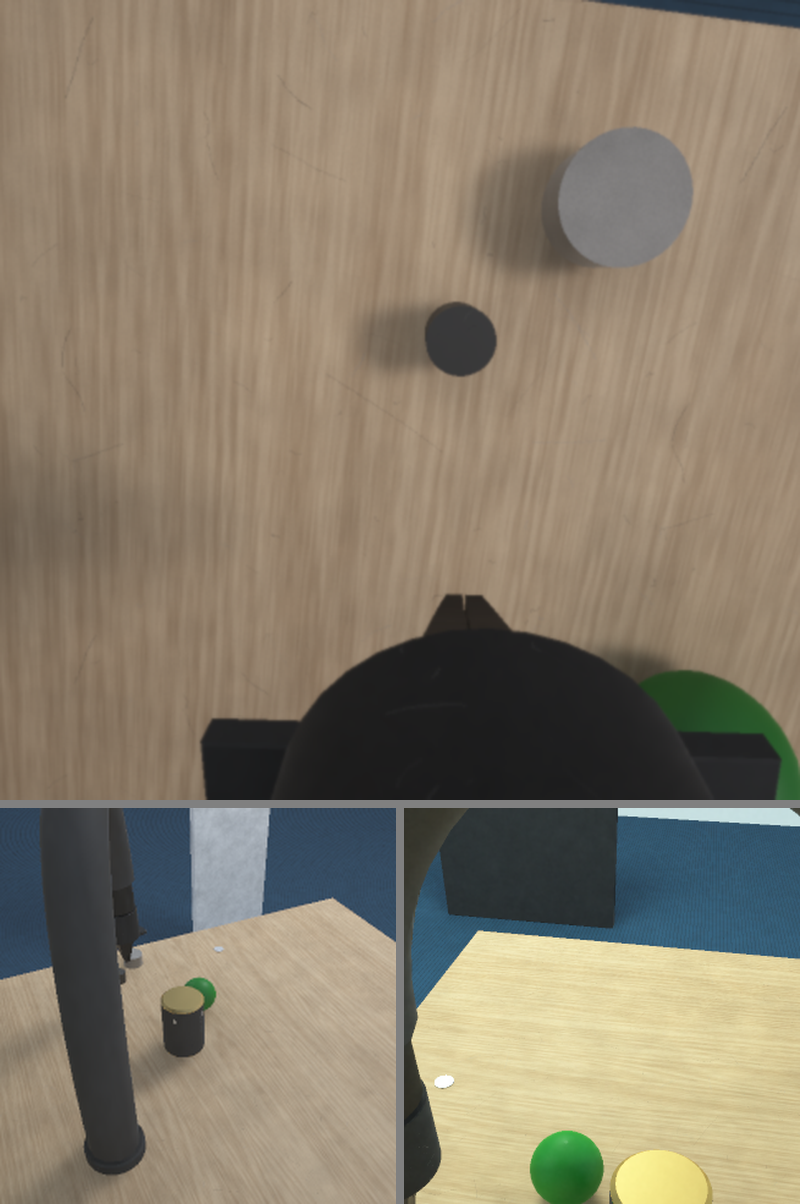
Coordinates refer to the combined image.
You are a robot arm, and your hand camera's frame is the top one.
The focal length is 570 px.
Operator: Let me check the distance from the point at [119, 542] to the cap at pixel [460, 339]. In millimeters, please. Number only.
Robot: 169
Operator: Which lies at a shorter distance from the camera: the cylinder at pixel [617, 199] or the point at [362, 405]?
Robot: cylinder at pixel [617, 199]
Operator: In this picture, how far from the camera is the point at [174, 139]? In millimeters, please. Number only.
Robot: 206
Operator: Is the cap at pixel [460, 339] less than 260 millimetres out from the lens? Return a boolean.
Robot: true
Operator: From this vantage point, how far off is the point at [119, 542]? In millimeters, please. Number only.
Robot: 242
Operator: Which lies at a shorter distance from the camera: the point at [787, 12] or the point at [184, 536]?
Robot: point at [184, 536]
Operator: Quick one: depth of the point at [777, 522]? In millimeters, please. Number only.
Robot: 233
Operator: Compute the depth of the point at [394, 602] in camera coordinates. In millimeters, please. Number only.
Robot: 246
